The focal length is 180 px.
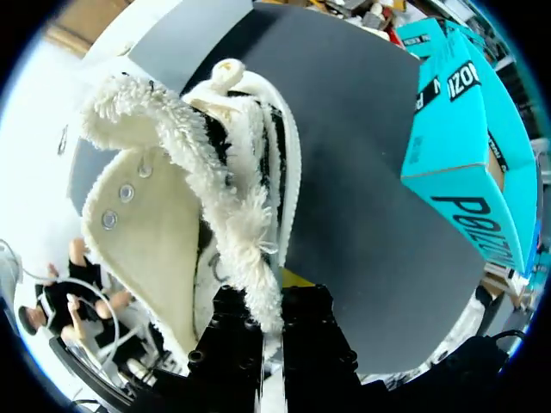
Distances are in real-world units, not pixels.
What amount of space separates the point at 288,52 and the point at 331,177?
227 mm

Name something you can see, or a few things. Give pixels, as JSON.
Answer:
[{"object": "shoebox", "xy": [465, 146]}]

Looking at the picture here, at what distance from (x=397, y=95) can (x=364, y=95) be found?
0.225ft

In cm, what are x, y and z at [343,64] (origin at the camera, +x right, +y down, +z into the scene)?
(11.3, -23.4, 22.1)

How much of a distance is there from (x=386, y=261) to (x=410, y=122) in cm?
22.4

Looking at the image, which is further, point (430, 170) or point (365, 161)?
point (365, 161)

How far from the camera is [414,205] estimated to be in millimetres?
218

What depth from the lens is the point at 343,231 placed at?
23.1 centimetres

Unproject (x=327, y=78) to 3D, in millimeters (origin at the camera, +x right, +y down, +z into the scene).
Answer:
(81, -195, 225)

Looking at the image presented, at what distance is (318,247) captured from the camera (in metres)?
0.234

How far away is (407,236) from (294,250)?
176 mm

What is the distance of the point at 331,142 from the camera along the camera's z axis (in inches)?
9.02

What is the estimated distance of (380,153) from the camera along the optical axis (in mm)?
222

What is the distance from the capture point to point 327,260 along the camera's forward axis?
234 mm

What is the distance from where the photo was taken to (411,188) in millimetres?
213

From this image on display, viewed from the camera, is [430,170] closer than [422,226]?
Yes

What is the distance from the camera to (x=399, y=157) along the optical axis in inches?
8.62
